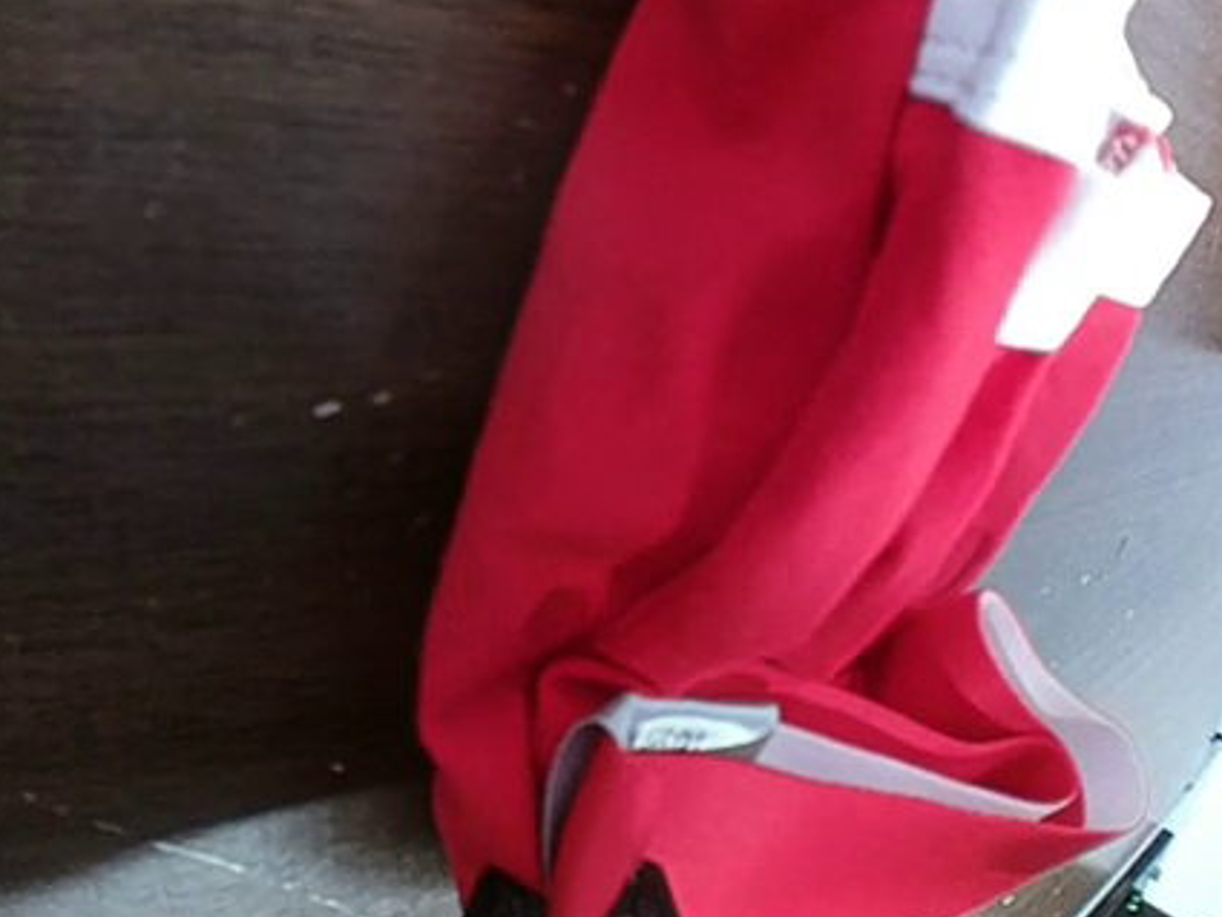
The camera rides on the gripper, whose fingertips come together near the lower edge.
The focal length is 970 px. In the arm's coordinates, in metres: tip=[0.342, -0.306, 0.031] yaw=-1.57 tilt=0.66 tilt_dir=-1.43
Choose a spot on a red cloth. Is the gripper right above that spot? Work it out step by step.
Red cloth: at (769, 444)
Where the gripper would land: (459, 791)
Offset right in the picture ≈ 0.020 m
Offset up in the picture ≈ 0.049 m
Picture right, in the arm's axes = (cos(yaw), sin(yaw)) = (cos(-1.57), sin(-1.57)) = (0.001, -1.000)
Picture up, in the arm's axes = (-sin(yaw), cos(yaw)) = (1.000, 0.001)
Move = offset right × picture right + offset up × picture up = 0.020 × (0.001, -1.000) + 0.049 × (1.000, 0.001) = (0.049, -0.020) m
New position = tip + move = (0.342, -0.306) + (0.049, -0.020) = (0.391, -0.326) m
Length of the move = √(0.049² + (-0.020)²) = 0.053 m
Lined up (within 0.02 m)? 0.053 ≥ 0.02, so no
